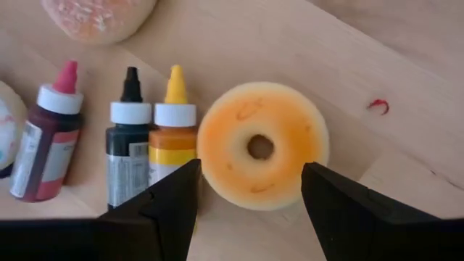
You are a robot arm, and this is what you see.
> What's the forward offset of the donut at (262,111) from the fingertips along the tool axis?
3.8cm.
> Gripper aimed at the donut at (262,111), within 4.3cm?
Yes.
